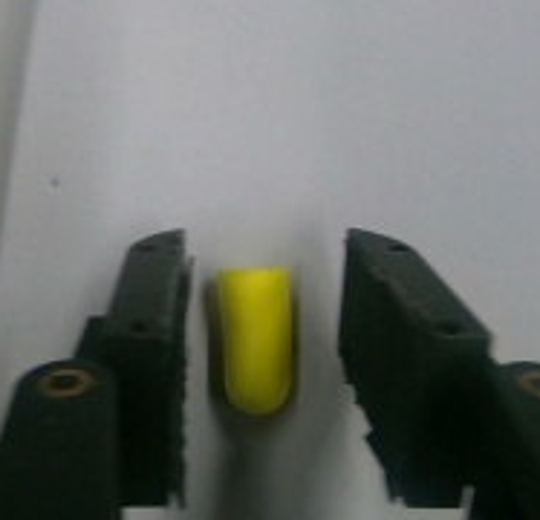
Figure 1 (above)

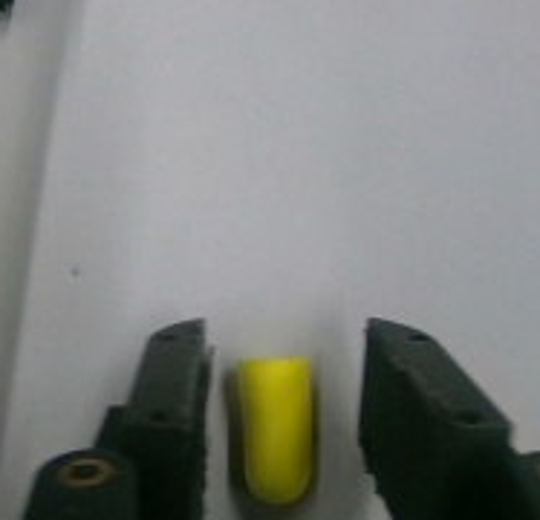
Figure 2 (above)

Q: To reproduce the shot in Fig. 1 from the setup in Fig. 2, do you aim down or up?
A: Down
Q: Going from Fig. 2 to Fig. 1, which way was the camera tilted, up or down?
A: Down
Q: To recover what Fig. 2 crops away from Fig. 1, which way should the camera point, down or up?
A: Down
